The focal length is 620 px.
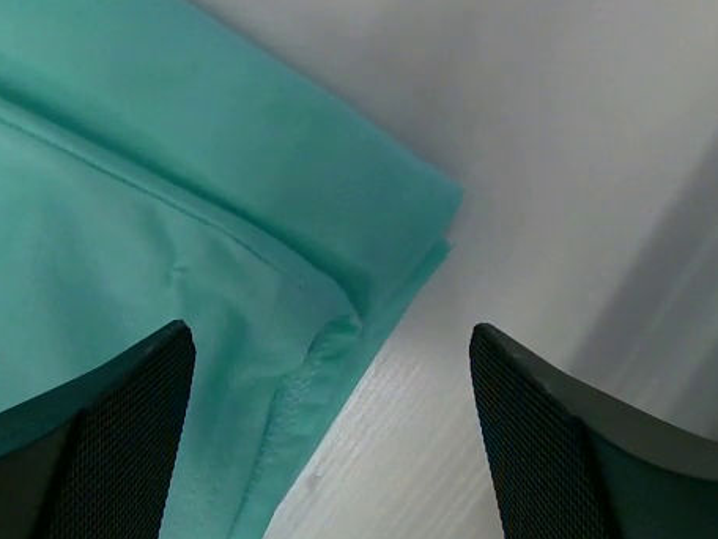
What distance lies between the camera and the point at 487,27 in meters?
0.18

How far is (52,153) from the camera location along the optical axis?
0.18 meters

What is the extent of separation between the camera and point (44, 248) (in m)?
0.18

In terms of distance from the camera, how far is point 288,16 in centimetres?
17.6

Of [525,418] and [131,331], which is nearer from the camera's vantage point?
[525,418]

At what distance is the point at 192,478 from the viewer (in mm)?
195

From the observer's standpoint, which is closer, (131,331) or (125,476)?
(125,476)

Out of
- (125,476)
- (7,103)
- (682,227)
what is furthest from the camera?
(682,227)

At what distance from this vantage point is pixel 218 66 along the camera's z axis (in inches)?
6.94

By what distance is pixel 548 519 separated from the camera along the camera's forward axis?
0.10 meters

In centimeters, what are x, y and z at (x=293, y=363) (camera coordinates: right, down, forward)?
(-2.0, 2.9, 18.9)

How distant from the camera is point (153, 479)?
0.12 m

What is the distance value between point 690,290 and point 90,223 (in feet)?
0.62

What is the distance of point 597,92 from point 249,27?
4.13 inches

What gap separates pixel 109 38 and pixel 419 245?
10.9 centimetres

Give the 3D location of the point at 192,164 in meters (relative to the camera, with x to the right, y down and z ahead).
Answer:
(-0.049, -0.031, 0.181)

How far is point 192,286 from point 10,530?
12.2cm

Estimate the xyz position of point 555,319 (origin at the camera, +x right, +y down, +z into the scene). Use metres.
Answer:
(0.063, 0.016, 0.200)

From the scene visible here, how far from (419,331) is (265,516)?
0.08 m

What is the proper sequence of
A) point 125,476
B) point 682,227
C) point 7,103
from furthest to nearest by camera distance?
1. point 682,227
2. point 7,103
3. point 125,476

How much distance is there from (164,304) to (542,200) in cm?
12.1

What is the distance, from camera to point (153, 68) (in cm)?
17.5
